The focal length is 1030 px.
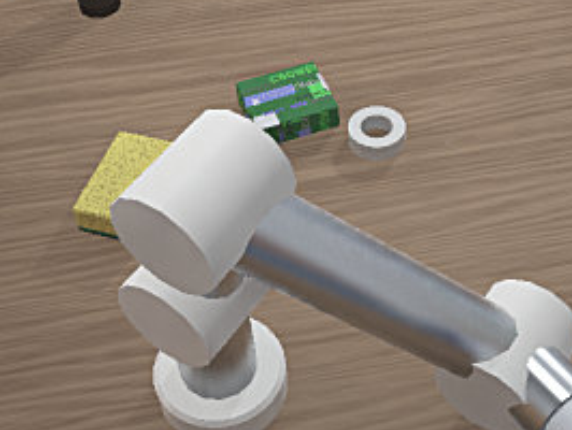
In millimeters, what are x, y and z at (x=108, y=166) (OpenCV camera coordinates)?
(-167, -45, 973)

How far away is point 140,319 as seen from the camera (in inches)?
28.65

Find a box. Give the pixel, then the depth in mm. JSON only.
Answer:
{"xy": [289, 102], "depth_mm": 1018}

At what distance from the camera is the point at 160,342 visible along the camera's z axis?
73.7cm

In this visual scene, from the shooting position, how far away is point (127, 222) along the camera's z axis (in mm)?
631

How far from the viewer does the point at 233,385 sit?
2.596ft

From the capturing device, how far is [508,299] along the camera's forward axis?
0.774 metres

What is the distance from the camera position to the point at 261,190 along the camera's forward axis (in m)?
0.628

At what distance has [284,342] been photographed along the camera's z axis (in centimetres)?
87.2

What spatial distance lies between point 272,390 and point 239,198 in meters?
0.237

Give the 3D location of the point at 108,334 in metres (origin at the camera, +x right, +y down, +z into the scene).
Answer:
(-0.153, 0.103, 0.889)

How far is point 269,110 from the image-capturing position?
101.2 centimetres
